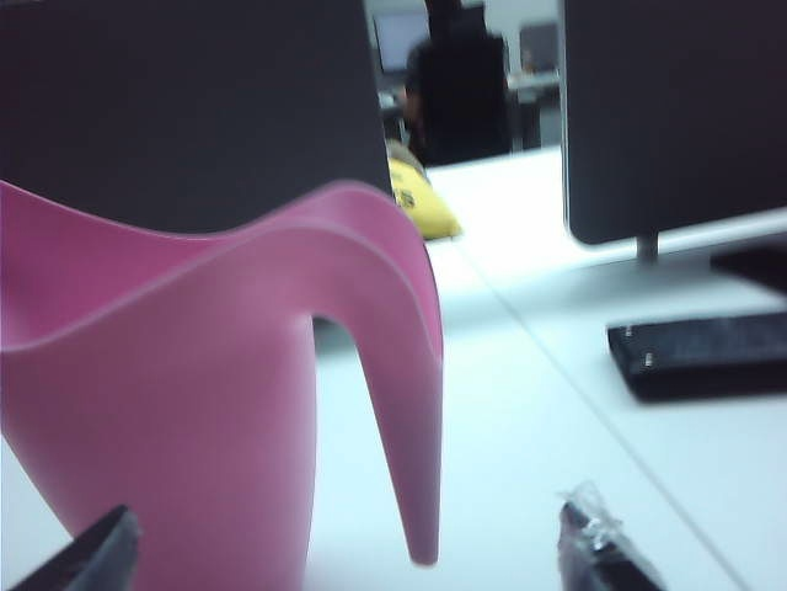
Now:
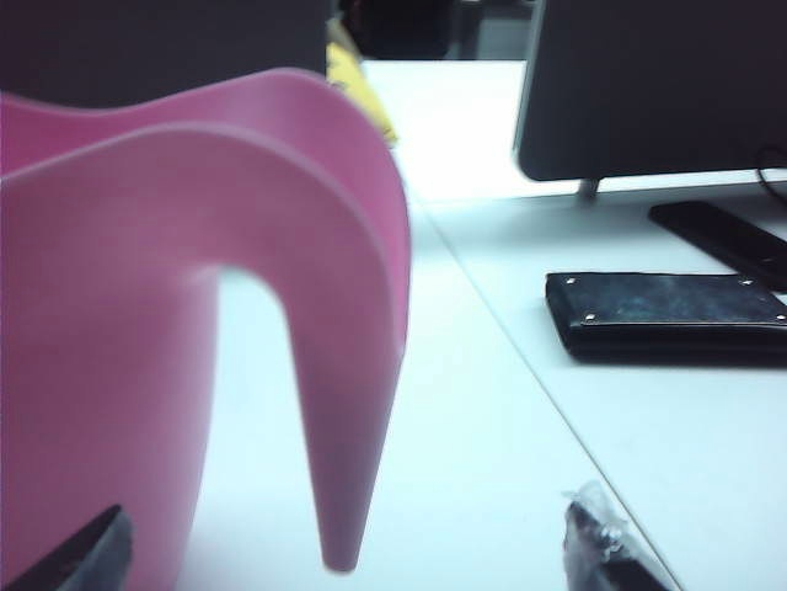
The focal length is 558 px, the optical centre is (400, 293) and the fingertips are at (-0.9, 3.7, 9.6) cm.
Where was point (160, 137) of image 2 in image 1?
[269, 235]
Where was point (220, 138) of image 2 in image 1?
[306, 231]
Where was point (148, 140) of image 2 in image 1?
[262, 238]
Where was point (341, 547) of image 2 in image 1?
[421, 538]
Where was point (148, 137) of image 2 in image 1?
[262, 236]
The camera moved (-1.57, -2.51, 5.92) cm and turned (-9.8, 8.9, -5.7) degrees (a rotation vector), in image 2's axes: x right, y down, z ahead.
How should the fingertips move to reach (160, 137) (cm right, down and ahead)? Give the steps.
Same point in image 1: (269, 235)
Lens distortion: small, but the point shifts too little to triangulate reliably
Estimated depth: about 11.2 cm
Right of the camera = (x - centre x) * depth / focal length = (160 - 400) * 11.2 / 558 = -4.8 cm
Down from the camera = (y - centre y) * depth / focal length = (137 - 293) * 11.2 / 558 = -3.1 cm
Offset = (right, down, depth) - fingertips = (-4.8, -3.1, 11.2) - (-0.9, 3.7, 9.6) = (-3.9, -6.8, 1.6) cm
Between the fingers? no
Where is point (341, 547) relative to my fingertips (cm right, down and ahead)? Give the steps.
Same point in image 1: (421, 538)
Lens distortion: small
Corrected for the turn = (421, 538) rotated by (9.8, -8.9, 5.7) degrees = (316, 429)
Disparity in y = 429 - 547 = -118 px
Pixels from centre = 429 - 293 = 136 px
Depth = (focal length * move down - pixels from centre * move ahead) / disparity = (558 * (-2.51) - 136 * 5.92) / (-118) = (-1400.58 - 805.12) / (-118) = -2205.7 / (-118) = 18.7 cm
Right of the camera = (x - centre x) * depth / focal length = (341 - 400) * 18.7 / 558 = -2.0 cm
Down from the camera = (y - centre y) * depth / focal length = (547 - 293) * 18.7 / 558 = 8.5 cm
Offset = (right, down, depth) - fingertips = (-2.0, 8.5, 18.7) - (-0.9, 3.7, 9.6) = (-1.1, 4.8, 9.1) cm
Between the fingers? no
